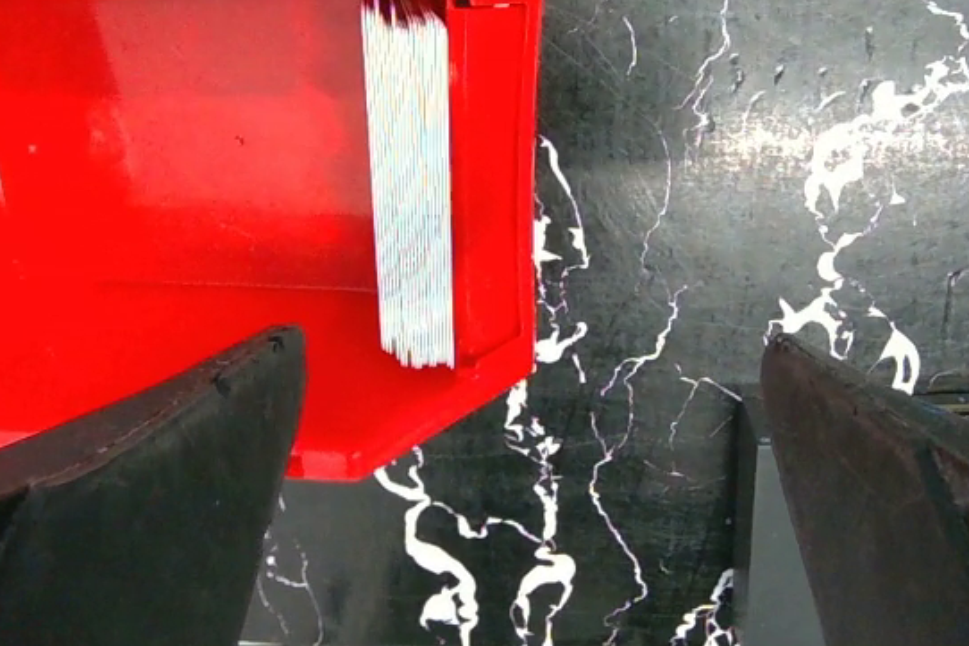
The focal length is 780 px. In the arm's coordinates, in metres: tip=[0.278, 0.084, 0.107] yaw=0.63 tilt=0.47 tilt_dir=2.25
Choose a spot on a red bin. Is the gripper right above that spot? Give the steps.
Red bin: pixel (156, 156)
Where the gripper would land: (537, 226)
Gap right in the picture: about -0.116 m
Gap up in the picture: about 0.009 m
Picture right, in the arm's axes = (cos(yaw), sin(yaw)) = (cos(0.63), sin(0.63)) = (0.808, 0.589)
Picture up, in the arm's axes = (-sin(yaw), cos(yaw)) = (-0.589, 0.808)
Move = gap right * picture right + gap up * picture up = -0.116 * (0.808, 0.589) + 0.009 * (-0.589, 0.808) = (-0.099, -0.061) m
New position = tip + move = (0.278, 0.084) + (-0.099, -0.061) = (0.179, 0.023) m
Distance to move = sqrt((-0.099)^2 + (-0.061)^2) = 0.116 m
Lined up (within 0.02 m)? 0.116 >= 0.02, so no
